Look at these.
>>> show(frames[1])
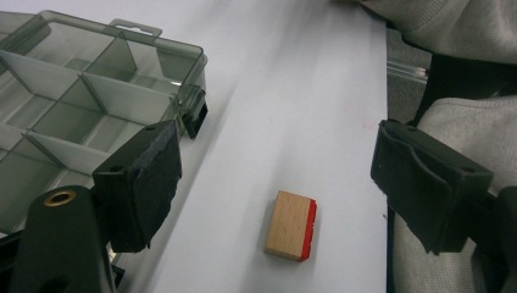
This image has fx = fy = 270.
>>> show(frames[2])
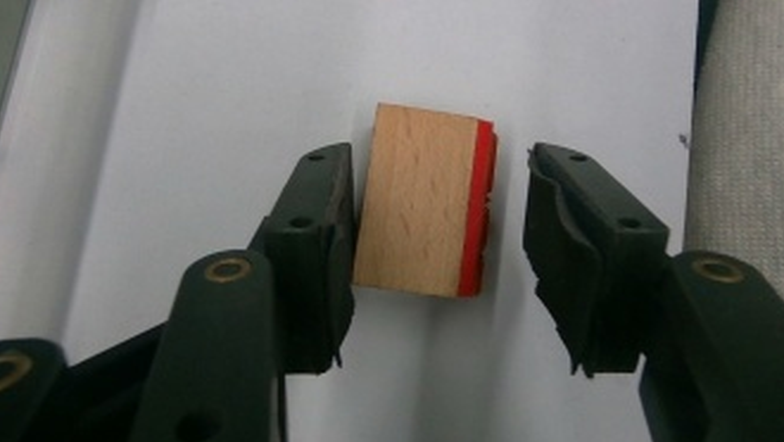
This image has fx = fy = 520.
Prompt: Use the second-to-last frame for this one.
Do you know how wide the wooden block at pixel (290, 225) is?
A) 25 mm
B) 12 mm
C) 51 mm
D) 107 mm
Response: A) 25 mm

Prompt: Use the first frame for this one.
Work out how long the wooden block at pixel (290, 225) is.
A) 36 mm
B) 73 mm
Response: A) 36 mm

